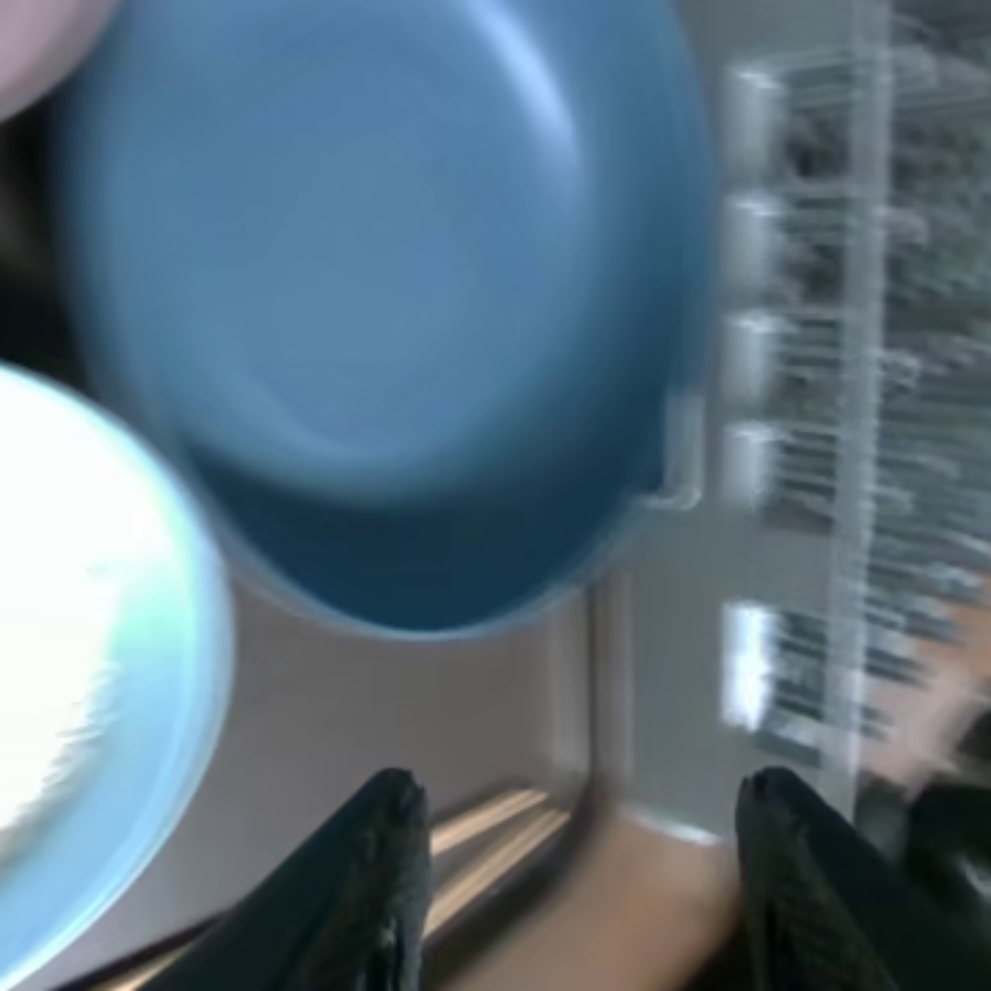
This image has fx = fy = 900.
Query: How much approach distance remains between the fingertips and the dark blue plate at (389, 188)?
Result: 202 mm more.
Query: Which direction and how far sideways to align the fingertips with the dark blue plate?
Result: Estimate: 54 mm left.
